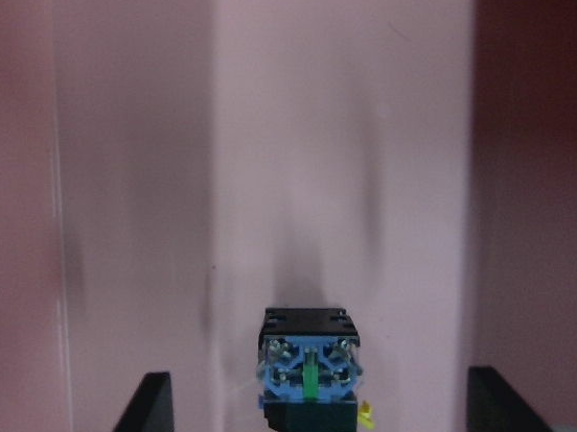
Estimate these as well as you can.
Input: is the spot at pixel (291, 320) behind the spot at pixel (159, 388) depth-wise
Yes or no?
Output: yes
Input: How far off is the spot at pixel (303, 135) from the spot at pixel (479, 120)? Round it. Write numbers in words.
Output: seven centimetres
Input: What's the straight distance from the spot at pixel (291, 320) over to the spot at pixel (159, 388)? Round it. Write numbers in words.
Output: six centimetres
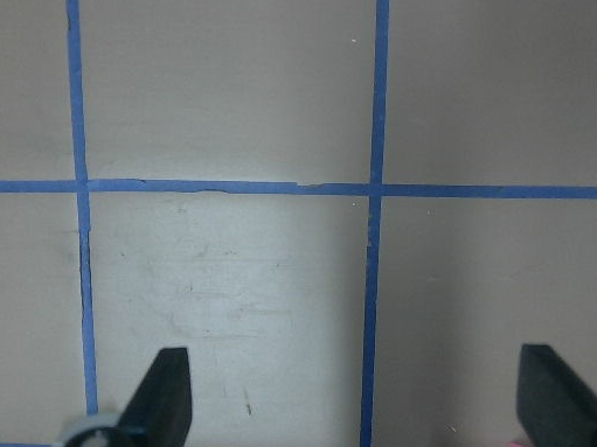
Input: How far off is the spot at pixel (294, 335) from the spot at pixel (62, 211)? Round it. Write numbers in words.
Output: twenty-two centimetres
Input: What's the straight distance from the spot at pixel (230, 57) over to the spot at pixel (410, 290)? Round it. Write numbers in words.
Output: twenty-four centimetres
